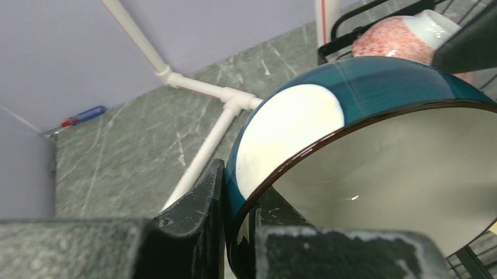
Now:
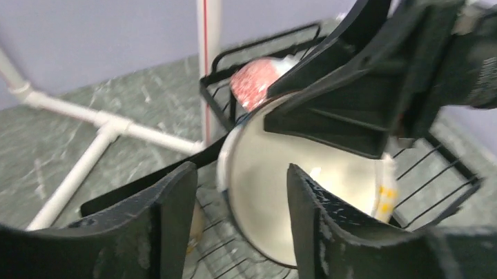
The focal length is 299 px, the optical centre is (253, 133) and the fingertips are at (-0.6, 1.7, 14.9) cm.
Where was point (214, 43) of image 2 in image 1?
[333, 5]
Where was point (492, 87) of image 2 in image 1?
out of view
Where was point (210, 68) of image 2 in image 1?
[329, 35]
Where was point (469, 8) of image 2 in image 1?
out of view
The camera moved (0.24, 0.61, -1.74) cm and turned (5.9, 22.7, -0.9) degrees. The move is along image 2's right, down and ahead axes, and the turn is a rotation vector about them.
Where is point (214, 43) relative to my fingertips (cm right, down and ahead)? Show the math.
Match in image 1: (333, 5)
Lens distortion: small
Corrected for the turn = (333, 5) rotated by (-5.9, -22.7, 0.9) degrees = (213, 43)
Disparity in x = 213 - 214 = -1 px, too small to triangulate
Depth by eye ~ 33.1 cm
Right of the camera ~ -4.4 cm
Down from the camera ~ -10.1 cm
Offset = (right, down, depth) - fingertips = (-4.4, -10.1, 33.1) - (-0.6, 1.7, 14.9) = (-3.8, -11.8, 18.2) cm
Would closing now pinch that exact spot? no
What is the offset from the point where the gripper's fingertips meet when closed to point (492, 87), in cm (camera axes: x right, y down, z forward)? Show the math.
Match in image 1: out of view, so can't triangulate
Depth by eye ~ 16.4 cm
Right of the camera ~ 13.3 cm
Down from the camera ~ -2.5 cm
Offset = (right, down, depth) - fingertips = (13.3, -2.5, 16.4) - (-0.6, 1.7, 14.9) = (13.9, -4.2, 1.5) cm
Would closing now pinch that exact spot? no
